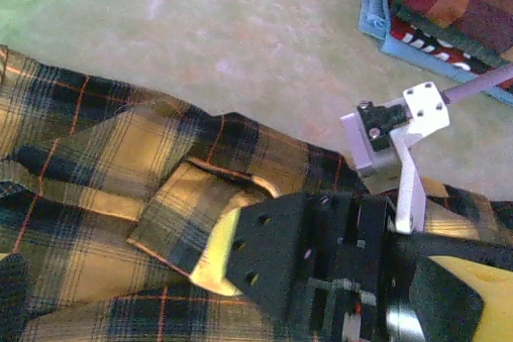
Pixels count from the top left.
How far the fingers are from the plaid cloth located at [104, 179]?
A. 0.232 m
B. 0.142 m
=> A. 0.232 m
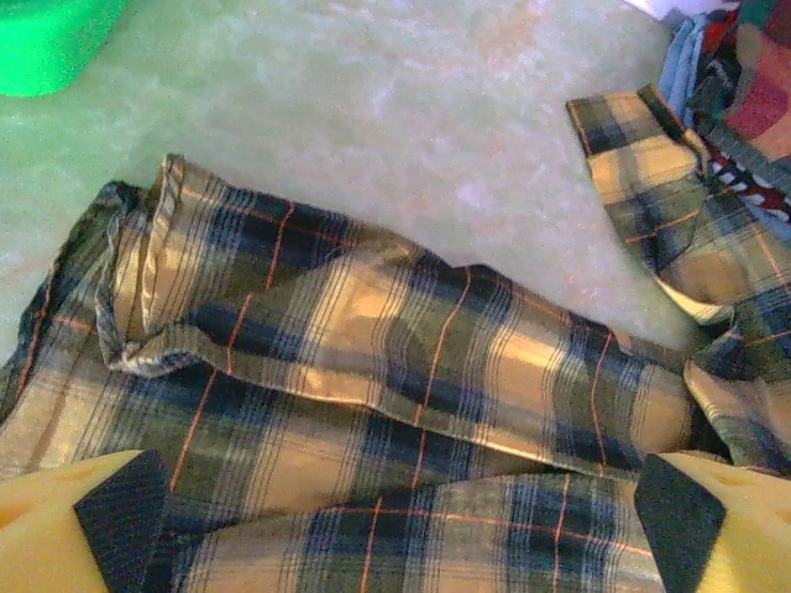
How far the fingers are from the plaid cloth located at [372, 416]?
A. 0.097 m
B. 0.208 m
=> B. 0.208 m
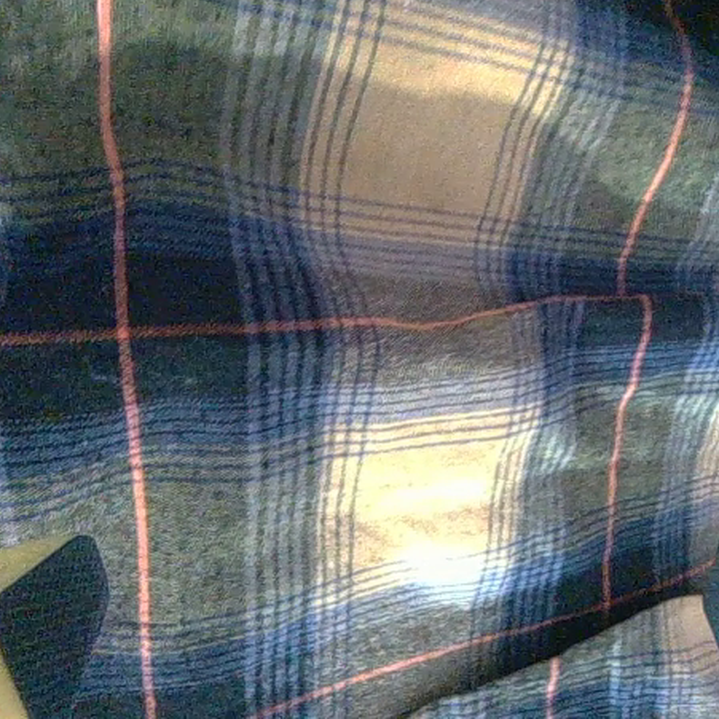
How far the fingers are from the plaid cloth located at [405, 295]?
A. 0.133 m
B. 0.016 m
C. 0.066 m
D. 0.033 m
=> C. 0.066 m
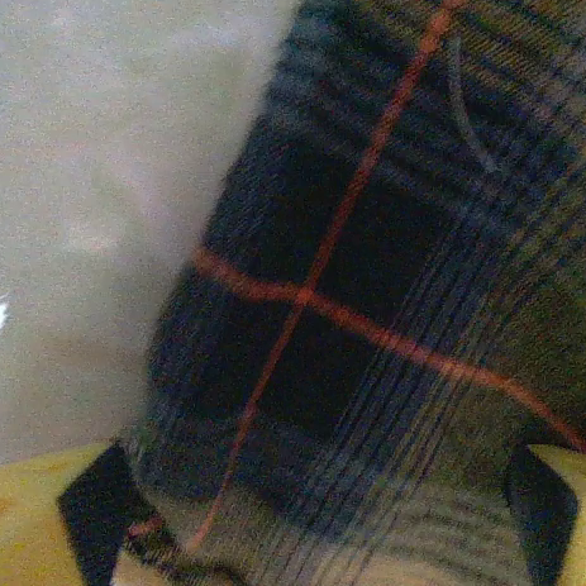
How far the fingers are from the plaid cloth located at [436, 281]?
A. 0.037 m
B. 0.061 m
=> A. 0.037 m
